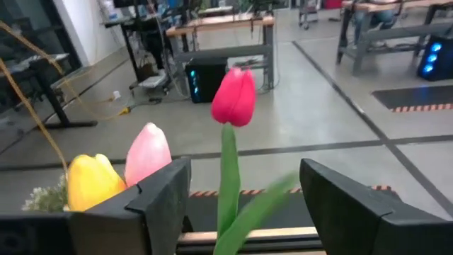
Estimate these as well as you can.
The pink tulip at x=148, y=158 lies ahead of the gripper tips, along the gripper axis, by 0.038 metres.
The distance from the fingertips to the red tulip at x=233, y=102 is 0.055 metres.
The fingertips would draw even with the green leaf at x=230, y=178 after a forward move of 0.037 metres.
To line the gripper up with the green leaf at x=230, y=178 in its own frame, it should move 0.009 metres left and 0.028 metres down.
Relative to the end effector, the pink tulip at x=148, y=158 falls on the left.
